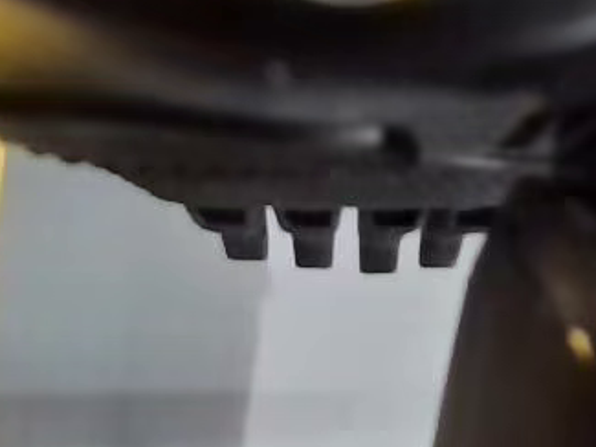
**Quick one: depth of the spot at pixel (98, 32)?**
around 4.3 centimeters

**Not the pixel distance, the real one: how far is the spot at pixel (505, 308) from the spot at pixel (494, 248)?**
around 0.8 centimeters

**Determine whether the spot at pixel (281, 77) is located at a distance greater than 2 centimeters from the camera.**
yes

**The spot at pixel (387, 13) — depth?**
around 4.2 centimeters

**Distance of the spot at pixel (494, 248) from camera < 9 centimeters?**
yes

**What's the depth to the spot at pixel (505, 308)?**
around 5.3 centimeters

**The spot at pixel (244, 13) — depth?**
around 4.1 centimeters

